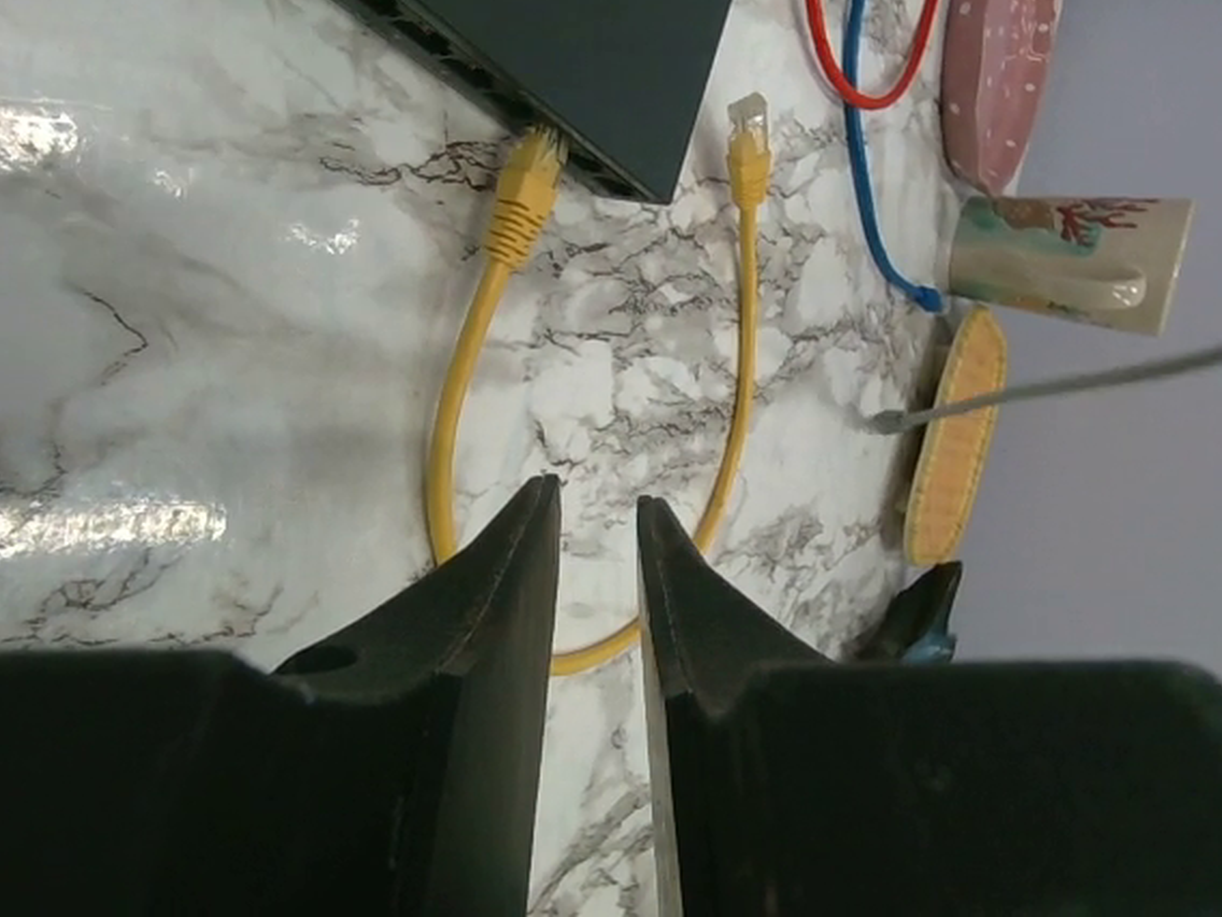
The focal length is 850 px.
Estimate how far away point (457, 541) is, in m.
0.234
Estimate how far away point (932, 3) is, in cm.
44.2
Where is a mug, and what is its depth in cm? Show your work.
Position in the image: (1070, 250)
Opposite edges: (957, 225), (1176, 269)
Size in the image = √((1176 - 957)² + (269 - 225)²) = 223 px
Actual size ≈ 13.8 cm
Distance from the camera = focal length · actual size / size in the image = 850 · 13.8 / 223 = 52.6 cm
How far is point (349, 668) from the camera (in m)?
0.073
